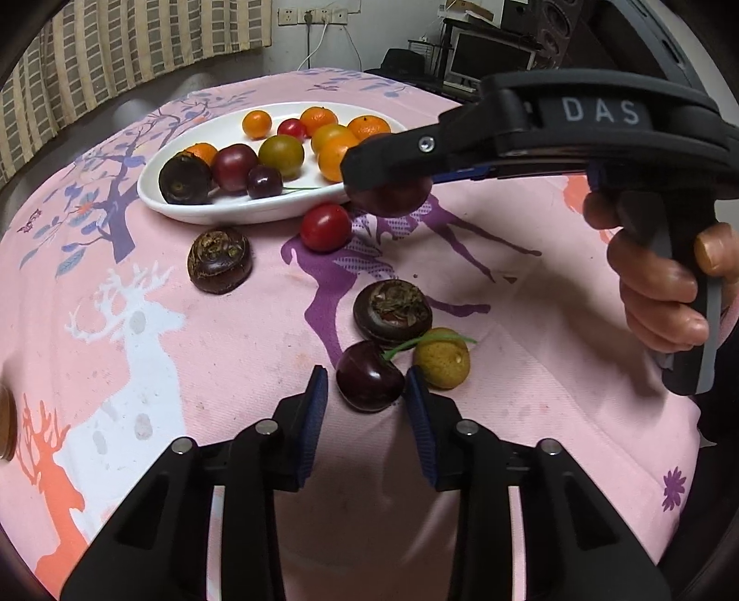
If objects in the photo were listed from top to bottom, which of the yellow-green fruit at 440,358 or the red cherry tomato at 326,226 would come earlier?
the red cherry tomato
Is the claim 'the dark cherry at 367,381 is nearer the camera than the red cherry tomato at 326,226' false?
no
If a fog effect that thickens with distance were added to this image, which of the red cherry tomato at 326,226 or the dark cherry at 367,381 would look more washed out?
the red cherry tomato
Scanning sideways across the image, starting from which edge, left or right, would the white plate at 240,212 turn up sooner?
left
